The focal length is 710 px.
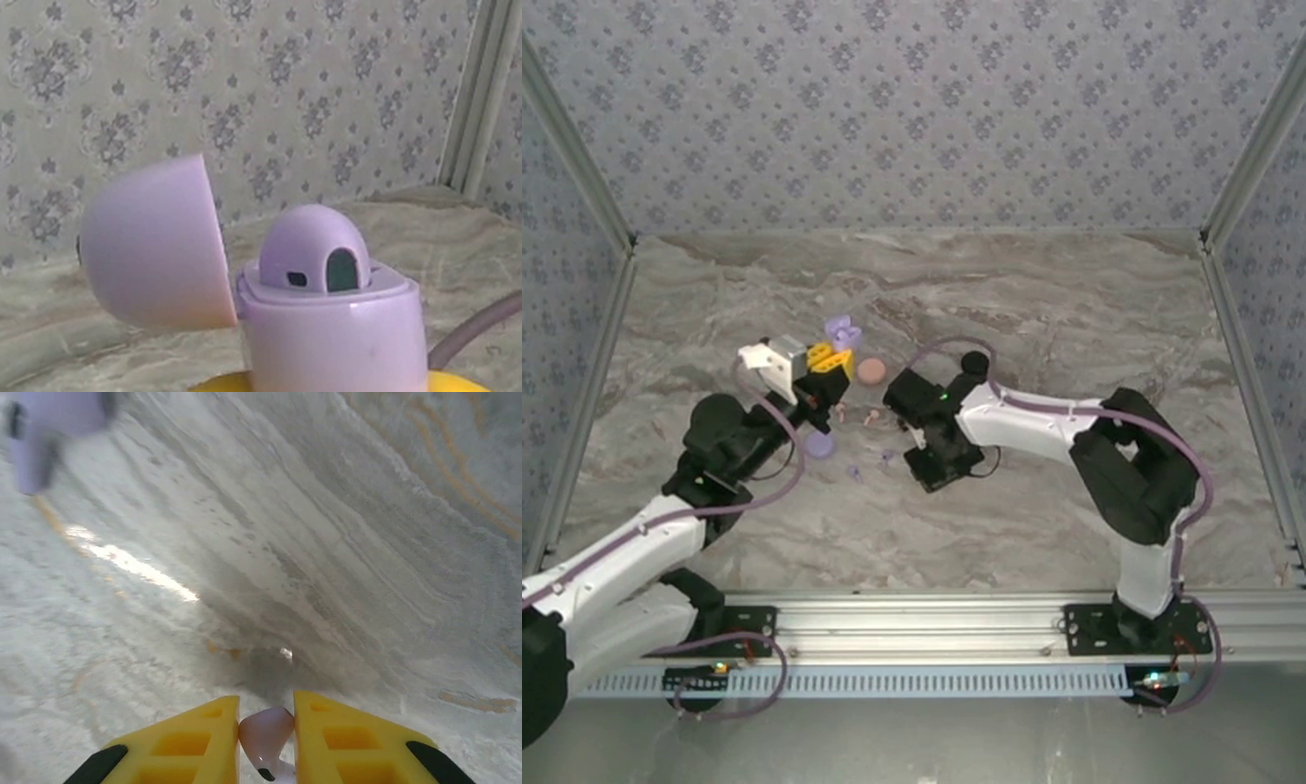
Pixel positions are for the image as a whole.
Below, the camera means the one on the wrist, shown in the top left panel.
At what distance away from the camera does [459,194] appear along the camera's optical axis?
34.46 inches

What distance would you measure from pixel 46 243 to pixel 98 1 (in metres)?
0.215

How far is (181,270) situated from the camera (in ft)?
0.249

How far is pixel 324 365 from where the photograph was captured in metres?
0.073

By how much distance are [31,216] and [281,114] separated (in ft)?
0.863

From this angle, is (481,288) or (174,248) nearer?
(174,248)

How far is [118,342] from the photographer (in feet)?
1.767

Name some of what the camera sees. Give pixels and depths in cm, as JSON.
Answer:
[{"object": "lid", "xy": [155, 251], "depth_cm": 7.6}, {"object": "lilac earbud", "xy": [320, 255], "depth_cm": 7.7}]

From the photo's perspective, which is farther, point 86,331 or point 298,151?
point 298,151

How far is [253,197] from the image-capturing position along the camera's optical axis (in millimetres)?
761

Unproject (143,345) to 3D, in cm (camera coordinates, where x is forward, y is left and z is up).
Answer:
(54.0, 8.6, -11.0)

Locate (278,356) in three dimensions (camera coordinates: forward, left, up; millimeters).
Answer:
(75, -2, -17)

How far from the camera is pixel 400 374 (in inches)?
2.96

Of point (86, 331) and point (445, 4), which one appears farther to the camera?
point (445, 4)

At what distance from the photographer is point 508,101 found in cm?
87.9

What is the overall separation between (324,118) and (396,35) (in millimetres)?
128

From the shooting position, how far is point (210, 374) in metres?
0.518

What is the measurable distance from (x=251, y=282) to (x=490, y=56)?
33.67 inches
